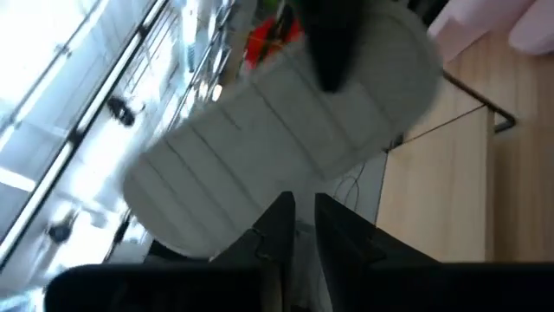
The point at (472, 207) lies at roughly 0.3 m from the camera.
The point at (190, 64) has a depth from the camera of 4.3 m.
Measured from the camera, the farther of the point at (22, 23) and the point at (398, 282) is the point at (22, 23).
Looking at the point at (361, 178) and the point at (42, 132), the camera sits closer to the point at (361, 178).
